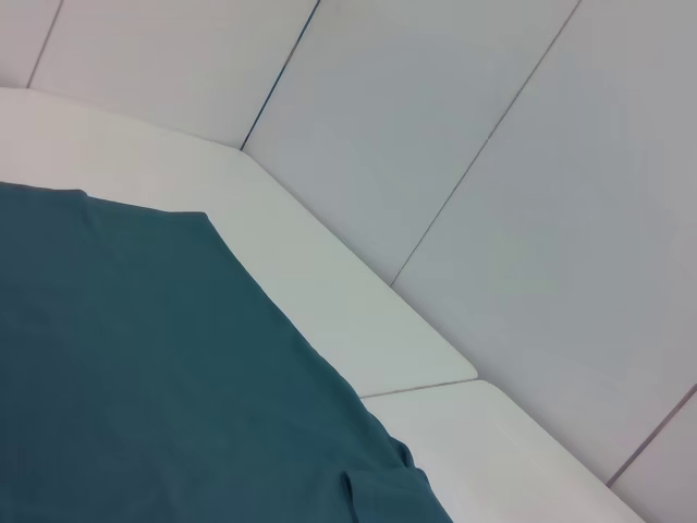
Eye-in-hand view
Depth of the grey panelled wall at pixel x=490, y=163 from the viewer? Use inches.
34.6 in
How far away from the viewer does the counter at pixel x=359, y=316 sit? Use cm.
80.2 cm
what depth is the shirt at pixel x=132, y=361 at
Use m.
0.493 m
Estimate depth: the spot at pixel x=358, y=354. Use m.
0.709 m
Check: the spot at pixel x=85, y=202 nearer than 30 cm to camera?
No
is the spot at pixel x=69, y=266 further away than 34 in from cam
No
